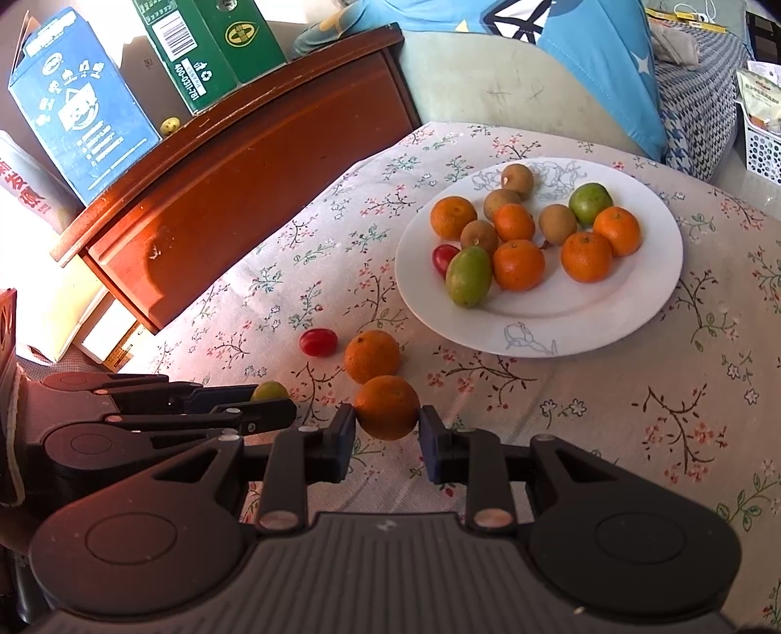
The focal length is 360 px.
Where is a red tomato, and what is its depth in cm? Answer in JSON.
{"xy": [318, 342], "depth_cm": 24.3}
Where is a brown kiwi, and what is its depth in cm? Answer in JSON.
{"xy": [478, 234], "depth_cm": 22.7}
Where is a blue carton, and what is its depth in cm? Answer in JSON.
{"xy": [98, 142], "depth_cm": 30.2}
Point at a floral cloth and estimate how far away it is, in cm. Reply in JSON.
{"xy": [676, 404], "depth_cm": 13.5}
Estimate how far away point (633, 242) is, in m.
0.178
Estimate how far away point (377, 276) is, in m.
0.285
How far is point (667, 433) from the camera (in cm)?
12.9
